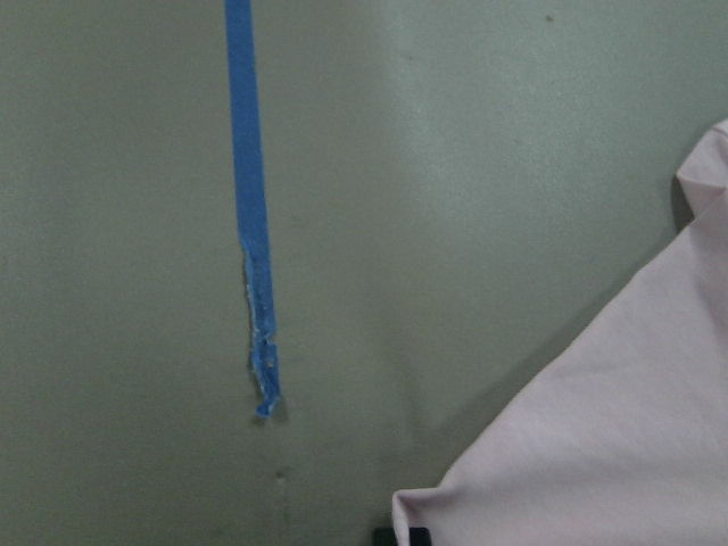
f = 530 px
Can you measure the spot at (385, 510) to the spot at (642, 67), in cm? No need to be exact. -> around 19cm
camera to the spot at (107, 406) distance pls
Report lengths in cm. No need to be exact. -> around 16cm
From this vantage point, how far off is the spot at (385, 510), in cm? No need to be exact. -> around 16cm
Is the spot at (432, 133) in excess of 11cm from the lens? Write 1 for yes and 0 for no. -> 1
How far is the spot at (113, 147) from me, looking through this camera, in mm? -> around 185mm
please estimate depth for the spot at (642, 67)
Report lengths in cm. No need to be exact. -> around 21cm
